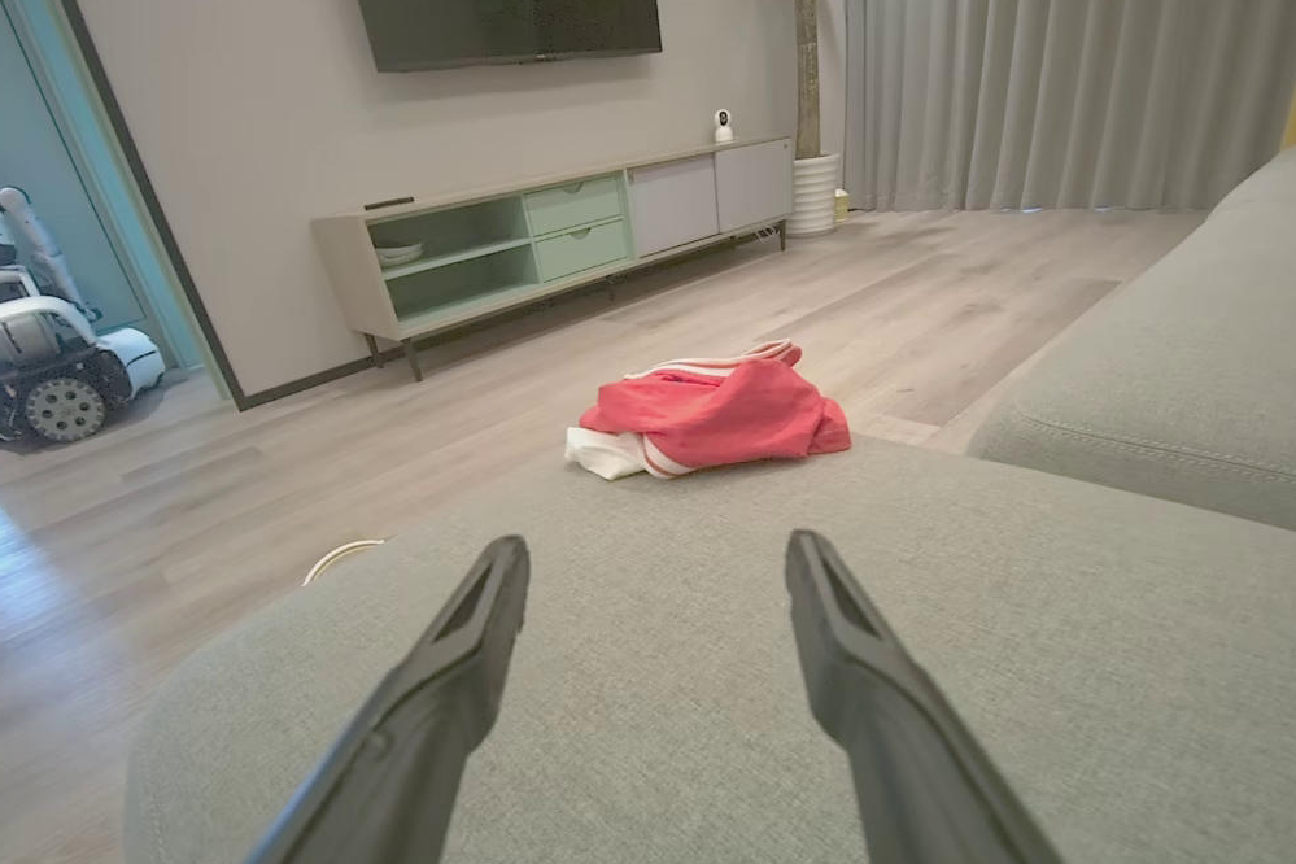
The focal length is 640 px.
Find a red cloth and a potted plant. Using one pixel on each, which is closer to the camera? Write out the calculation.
Red cloth: pixel (725, 410), depth ~ 42.1 cm
Potted plant: pixel (811, 222), depth ~ 324.0 cm
Compare the depths: 42.1 < 324.0
Closer to the camera: red cloth
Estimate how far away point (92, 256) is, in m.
2.386
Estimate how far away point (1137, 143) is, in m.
2.771
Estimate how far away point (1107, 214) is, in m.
2.846
